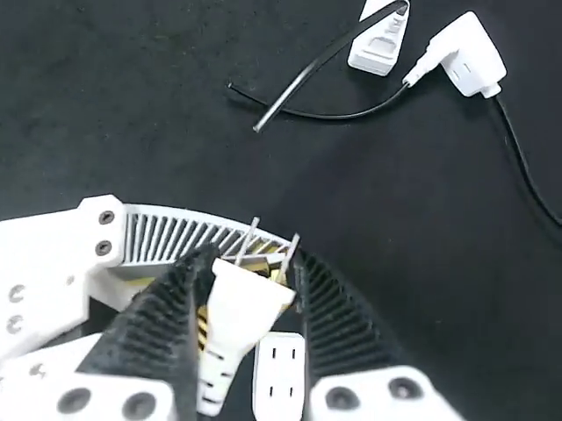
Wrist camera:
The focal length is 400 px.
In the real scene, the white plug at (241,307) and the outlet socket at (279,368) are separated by 14 centimetres, point to point.
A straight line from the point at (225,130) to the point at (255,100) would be 3 centimetres long.
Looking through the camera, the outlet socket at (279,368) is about 24 centimetres away.
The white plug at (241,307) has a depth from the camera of 12 centimetres.
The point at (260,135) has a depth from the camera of 26 centimetres.
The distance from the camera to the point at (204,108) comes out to 25 centimetres.
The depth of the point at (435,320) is 26 centimetres.
